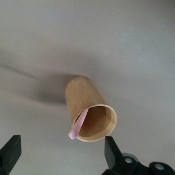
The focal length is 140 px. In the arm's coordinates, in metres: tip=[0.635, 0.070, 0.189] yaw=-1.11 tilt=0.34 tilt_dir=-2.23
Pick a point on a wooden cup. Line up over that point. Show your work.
Wooden cup: pixel (83, 98)
Going straight down, the gripper lands at: (55, 80)
Offset right in the image ≈ 0.045 m
Offset up in the image ≈ -0.002 m
Image right, in the arm's axes = (cos(yaw), sin(yaw)) = (cos(-1.11), sin(-1.11)) = (0.445, -0.896)
Image up, in the arm's axes = (-sin(yaw), cos(yaw)) = (0.896, 0.445)
Move = offset right · image right + offset up · image up = 0.045 · (0.445, -0.896) + (-0.002) · (0.896, 0.445) = (0.018, -0.041) m
Goal = tip + move = (0.635, 0.070) + (0.018, -0.041) = (0.653, 0.029) m
Distance to move = √(0.018² + (-0.041)²) = 0.045 m
Lined up already (within 0.02 m)? 0.045 ≥ 0.02, so no
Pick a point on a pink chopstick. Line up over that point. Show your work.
Pink chopstick: pixel (79, 125)
Going straight down, the gripper lands at: (55, 80)
Offset right in the image ≈ 0.030 m
Offset up in the image ≈ -0.029 m
Image right, in the arm's axes = (cos(yaw), sin(yaw)) = (cos(-1.11), sin(-1.11)) = (0.445, -0.896)
Image up, in the arm's axes = (-sin(yaw), cos(yaw)) = (0.896, 0.445)
Move = offset right · image right + offset up · image up = 0.030 · (0.445, -0.896) + (-0.029) · (0.896, 0.445) = (-0.013, -0.040) m
Goal = tip + move = (0.635, 0.070) + (-0.013, -0.040) = (0.622, 0.030) m
Distance to move = √((-0.013)² + (-0.040)²) = 0.042 m
Lined up already (within 0.02 m)? 0.042 ≥ 0.02, so no
